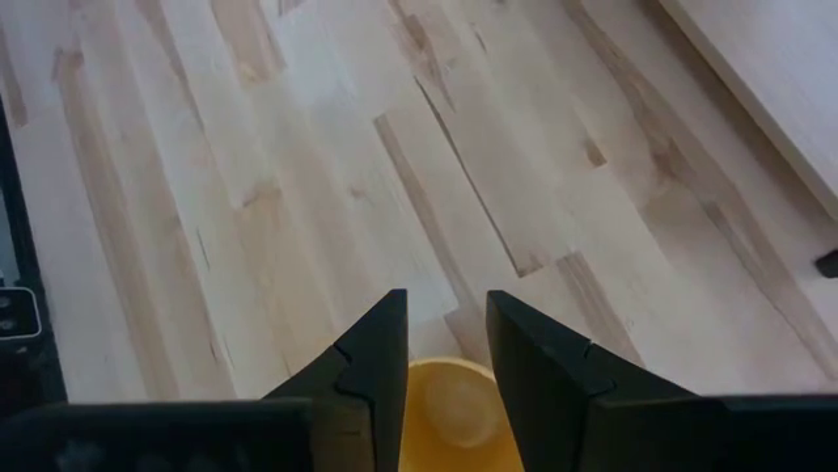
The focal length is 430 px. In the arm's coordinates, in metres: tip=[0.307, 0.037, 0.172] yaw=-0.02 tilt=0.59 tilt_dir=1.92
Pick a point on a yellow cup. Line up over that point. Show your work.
Yellow cup: pixel (458, 438)
Going straight down, the gripper lands at: (501, 314)
Offset right in the picture: about -0.029 m
Offset up in the picture: about -0.080 m
Picture right, in the arm's axes = (cos(yaw), sin(yaw)) = (cos(-0.02), sin(-0.02)) = (1.000, -0.020)
Picture up, in the arm's axes = (-sin(yaw), cos(yaw)) = (0.020, 1.000)
Move = offset right * picture right + offset up * picture up = -0.029 * (1.000, -0.020) + (-0.080) * (0.020, 1.000) = (-0.031, -0.079) m
New position = tip + move = (0.307, 0.037) + (-0.031, -0.079) = (0.276, -0.042) m
Distance to move = sqrt((-0.031)^2 + (-0.079)^2) = 0.085 m
Lined up already (within 0.02 m)? 0.085 >= 0.02, so no
